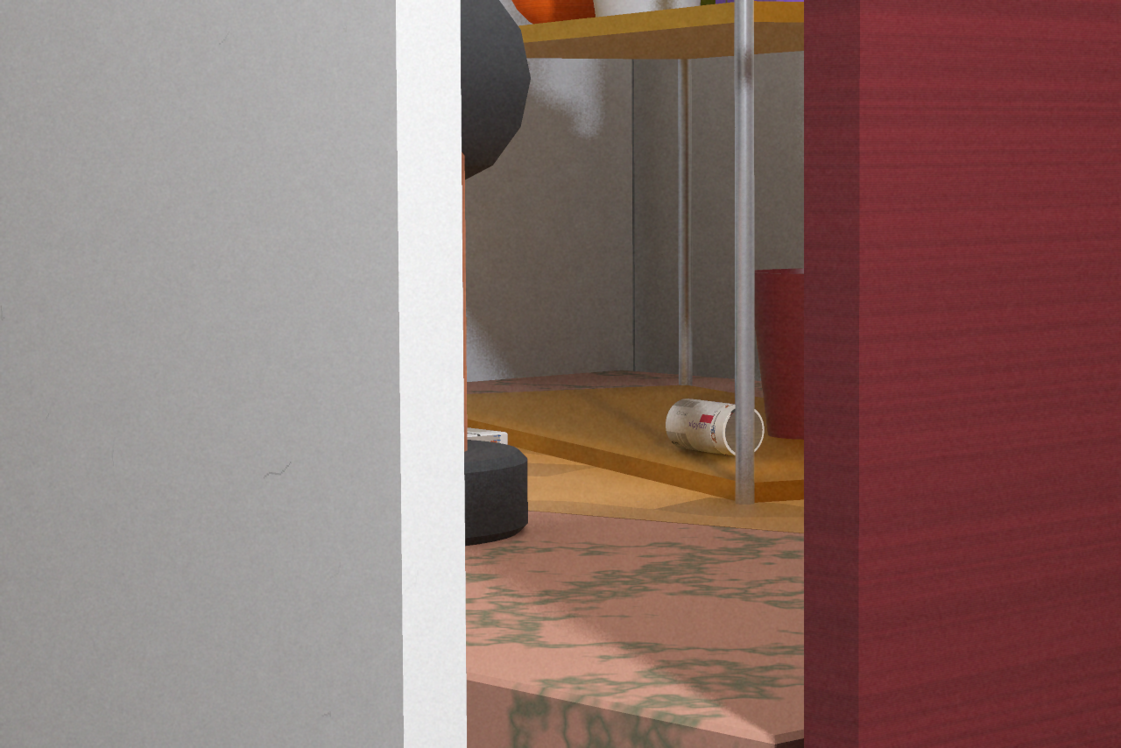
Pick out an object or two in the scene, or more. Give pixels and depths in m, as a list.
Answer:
- battery [707, 426]: 1.433 m

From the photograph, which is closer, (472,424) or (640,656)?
(640,656)

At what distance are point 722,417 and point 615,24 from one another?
0.671 ft

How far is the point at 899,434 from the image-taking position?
2.508ft

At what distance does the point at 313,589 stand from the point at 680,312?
1155 millimetres

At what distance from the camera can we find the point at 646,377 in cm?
204.7

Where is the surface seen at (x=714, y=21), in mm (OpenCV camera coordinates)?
(72, -165, 1331)

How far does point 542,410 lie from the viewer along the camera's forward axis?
5.554ft

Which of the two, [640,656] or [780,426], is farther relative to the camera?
[780,426]

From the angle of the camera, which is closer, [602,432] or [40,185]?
[40,185]

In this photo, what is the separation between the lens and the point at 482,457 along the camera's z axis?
1.201 m

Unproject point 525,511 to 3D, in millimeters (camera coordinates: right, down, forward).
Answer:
(-15, 59, 1219)

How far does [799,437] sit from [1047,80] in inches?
28.59

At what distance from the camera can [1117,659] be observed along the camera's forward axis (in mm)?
834

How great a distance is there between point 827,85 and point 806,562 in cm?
12.9

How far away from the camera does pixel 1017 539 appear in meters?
0.800

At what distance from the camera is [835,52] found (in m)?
0.752

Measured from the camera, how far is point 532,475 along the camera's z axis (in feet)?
4.724
